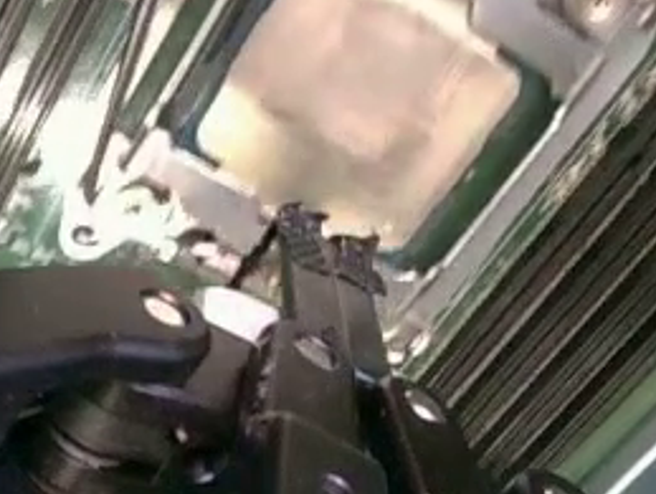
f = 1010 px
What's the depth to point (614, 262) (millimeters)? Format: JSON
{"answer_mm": 194}
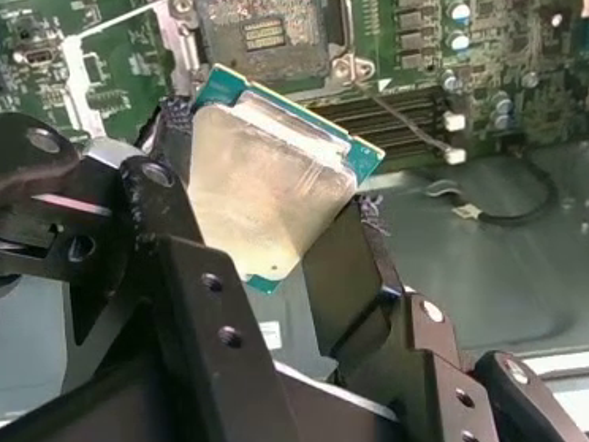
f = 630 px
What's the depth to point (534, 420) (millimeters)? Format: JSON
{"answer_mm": 107}
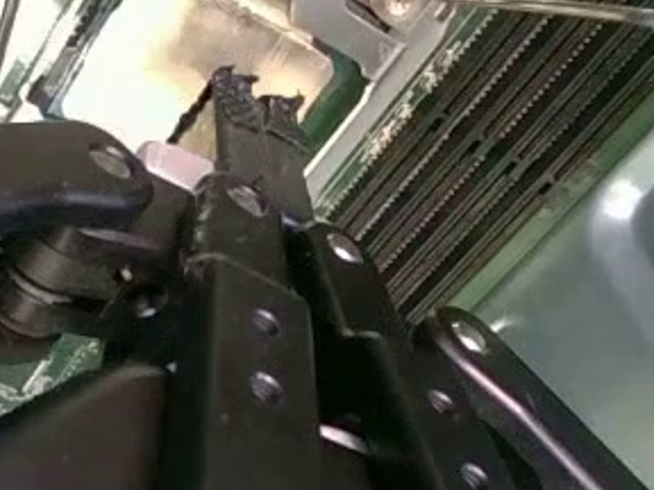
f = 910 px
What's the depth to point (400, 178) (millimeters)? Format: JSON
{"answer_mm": 200}
